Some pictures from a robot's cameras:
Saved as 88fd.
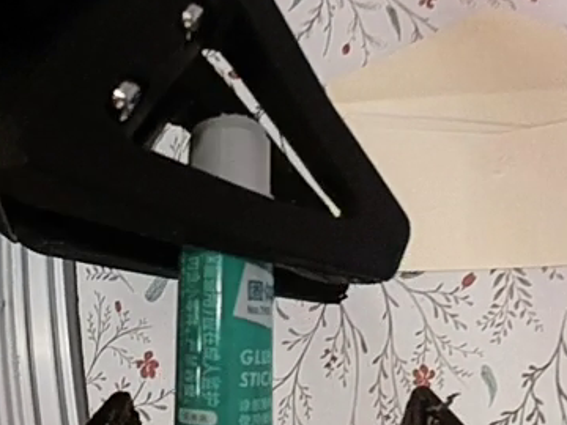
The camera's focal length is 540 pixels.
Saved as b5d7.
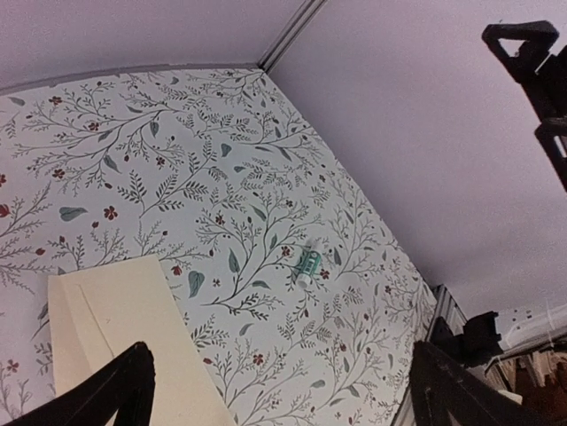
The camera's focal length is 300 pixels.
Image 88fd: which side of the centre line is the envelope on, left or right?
right
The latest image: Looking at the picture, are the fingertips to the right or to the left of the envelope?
right
